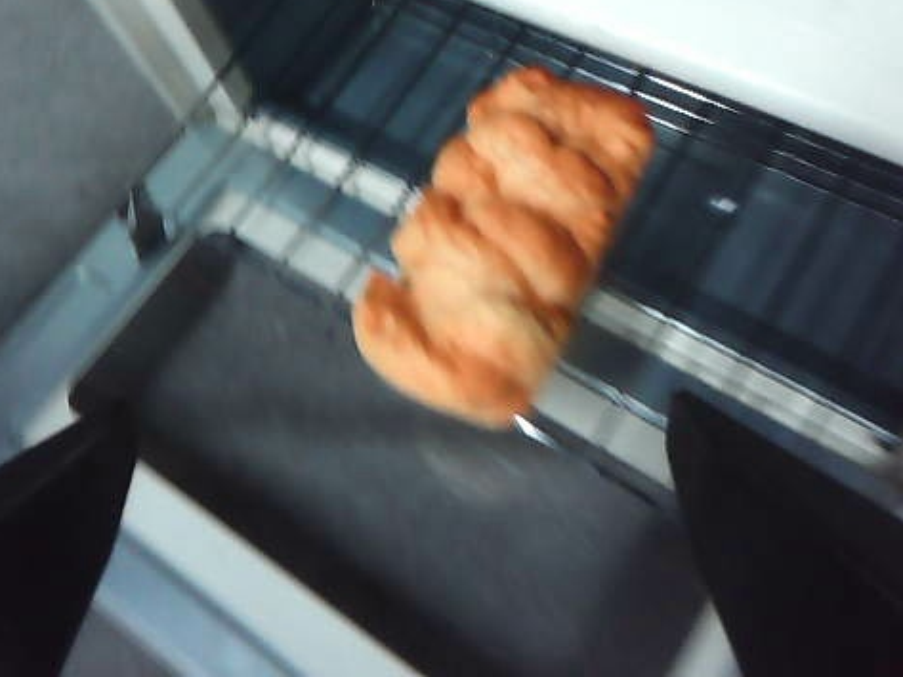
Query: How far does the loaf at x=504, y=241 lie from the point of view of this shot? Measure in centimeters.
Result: 22.3
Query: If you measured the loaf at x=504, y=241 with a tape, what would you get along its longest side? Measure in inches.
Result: 3.8
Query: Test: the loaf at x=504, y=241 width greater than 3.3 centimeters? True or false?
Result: true
